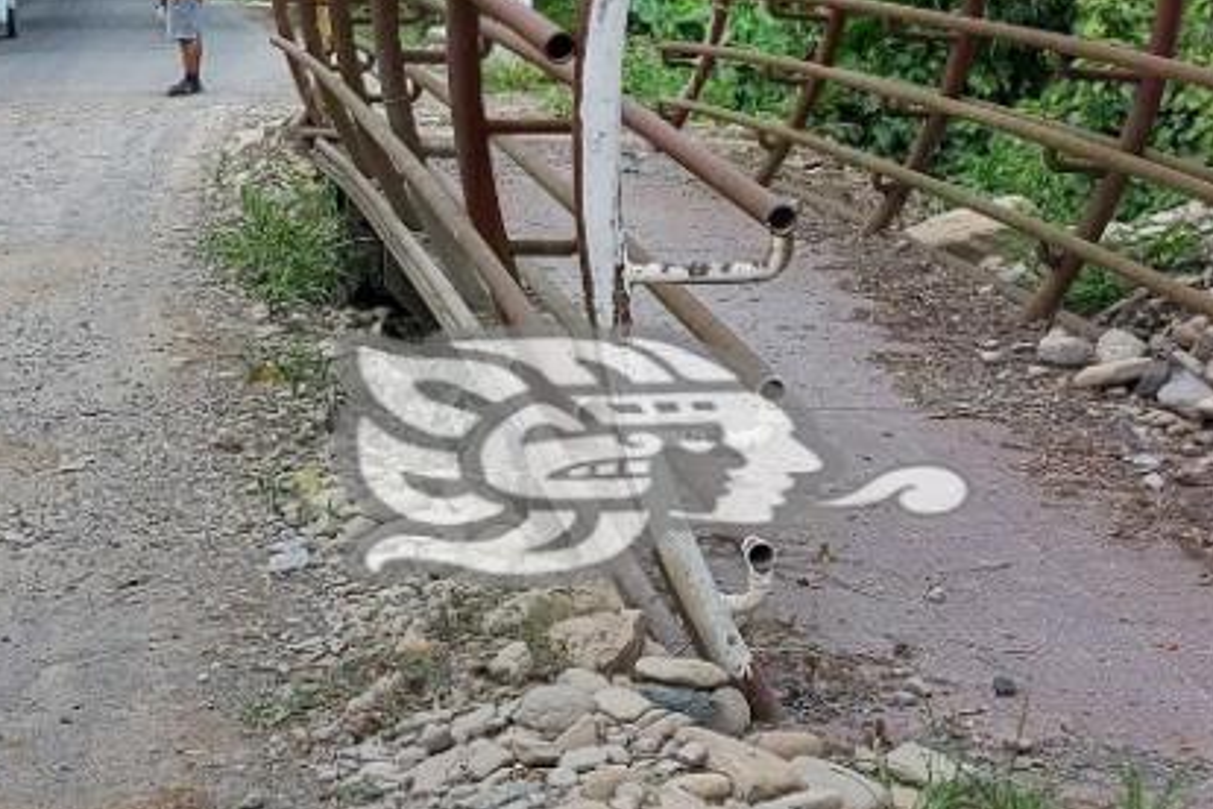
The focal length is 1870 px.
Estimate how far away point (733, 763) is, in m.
3.094
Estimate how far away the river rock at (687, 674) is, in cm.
344.9
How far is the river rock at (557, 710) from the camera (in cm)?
340.8
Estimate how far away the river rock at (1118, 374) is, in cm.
571.9
